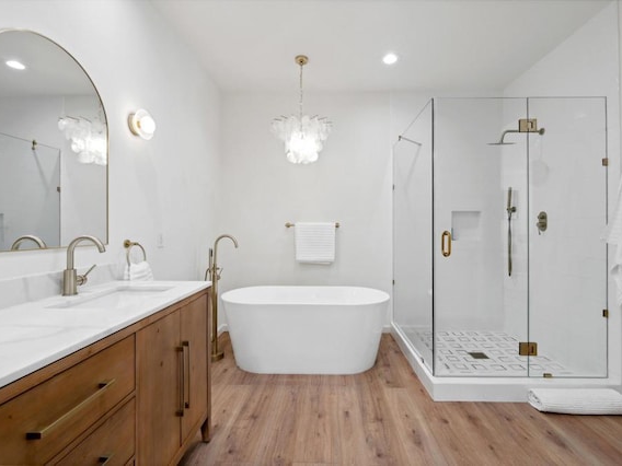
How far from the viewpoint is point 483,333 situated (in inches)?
93.6

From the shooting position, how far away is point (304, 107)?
3.49 metres

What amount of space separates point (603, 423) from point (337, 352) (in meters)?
1.63

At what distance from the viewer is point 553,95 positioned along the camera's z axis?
2.66 metres

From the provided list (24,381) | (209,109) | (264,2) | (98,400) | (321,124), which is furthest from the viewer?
(209,109)

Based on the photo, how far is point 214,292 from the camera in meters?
2.85

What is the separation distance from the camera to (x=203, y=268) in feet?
9.74

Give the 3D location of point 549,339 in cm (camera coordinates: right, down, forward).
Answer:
(169, 75, 223)

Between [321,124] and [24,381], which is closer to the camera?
[24,381]

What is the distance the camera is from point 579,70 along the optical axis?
94.2 inches

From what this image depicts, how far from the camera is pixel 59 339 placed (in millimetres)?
786

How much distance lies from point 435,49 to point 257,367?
295 centimetres

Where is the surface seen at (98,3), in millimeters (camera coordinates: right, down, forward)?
(-1074, -1160, 1661)

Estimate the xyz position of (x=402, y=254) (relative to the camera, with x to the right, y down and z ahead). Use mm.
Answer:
(903, 210, 3145)

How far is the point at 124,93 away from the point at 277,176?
5.93ft

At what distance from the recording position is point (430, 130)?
2.35 m

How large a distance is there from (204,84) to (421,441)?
3197 millimetres

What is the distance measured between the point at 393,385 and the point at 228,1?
9.32 ft

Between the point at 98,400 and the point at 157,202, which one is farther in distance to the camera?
the point at 157,202

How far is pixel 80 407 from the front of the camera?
0.79 metres

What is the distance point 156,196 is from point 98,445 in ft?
5.32

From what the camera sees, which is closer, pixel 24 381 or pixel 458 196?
pixel 24 381

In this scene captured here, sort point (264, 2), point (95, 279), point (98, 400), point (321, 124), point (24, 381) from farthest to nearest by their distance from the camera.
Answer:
point (321, 124) → point (264, 2) → point (95, 279) → point (98, 400) → point (24, 381)
